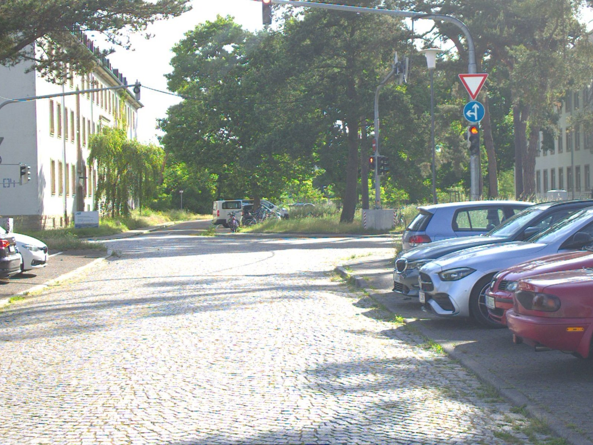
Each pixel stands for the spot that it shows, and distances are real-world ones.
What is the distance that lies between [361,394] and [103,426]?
238 centimetres

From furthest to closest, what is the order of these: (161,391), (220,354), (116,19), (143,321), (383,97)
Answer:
1. (383,97)
2. (116,19)
3. (143,321)
4. (220,354)
5. (161,391)

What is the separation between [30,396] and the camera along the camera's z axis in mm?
10001

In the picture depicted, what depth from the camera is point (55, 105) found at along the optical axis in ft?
229

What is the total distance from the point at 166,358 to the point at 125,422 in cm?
357

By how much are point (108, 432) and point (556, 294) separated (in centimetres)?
427

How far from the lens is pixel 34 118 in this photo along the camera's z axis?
68.1 metres

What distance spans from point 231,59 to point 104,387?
67.0m

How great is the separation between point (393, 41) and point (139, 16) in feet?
63.4

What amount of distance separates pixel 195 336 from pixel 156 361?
231 cm

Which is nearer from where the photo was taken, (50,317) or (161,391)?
(161,391)

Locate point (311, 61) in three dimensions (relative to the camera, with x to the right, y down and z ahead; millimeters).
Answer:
(742, -7684, 61124)

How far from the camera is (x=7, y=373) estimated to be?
1145 cm

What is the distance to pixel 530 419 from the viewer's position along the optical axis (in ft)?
29.8

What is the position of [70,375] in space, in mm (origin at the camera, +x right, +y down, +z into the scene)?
(-1990, 1338, 11134)

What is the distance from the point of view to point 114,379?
35.4 ft

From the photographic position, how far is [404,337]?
14.8 metres

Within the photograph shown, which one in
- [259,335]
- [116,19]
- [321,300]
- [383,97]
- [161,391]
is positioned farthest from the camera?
[383,97]

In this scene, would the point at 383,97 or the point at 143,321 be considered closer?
the point at 143,321

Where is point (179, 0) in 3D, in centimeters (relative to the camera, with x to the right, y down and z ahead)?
(-358, -672, 3860)

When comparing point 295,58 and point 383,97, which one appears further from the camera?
point 295,58

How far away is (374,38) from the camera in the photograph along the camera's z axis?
6251 centimetres

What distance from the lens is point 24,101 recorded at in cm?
5893
